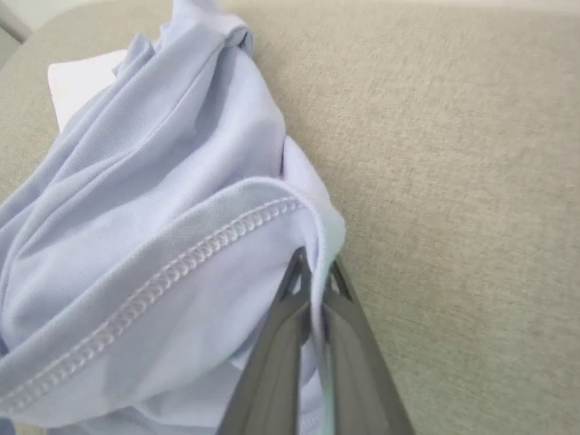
Input: The spot at 434,132 nearer to the lens than the spot at 518,182? Return a boolean.
Output: false
Input: Tell me how far it is between the spot at 434,132 and the spot at 541,173.
Output: About 2.5 in, straight-line.
Input: Not the pixel distance, the real one: how far is the spot at 518,182 from the spot at 505,290?
Output: Roughly 2.5 in.
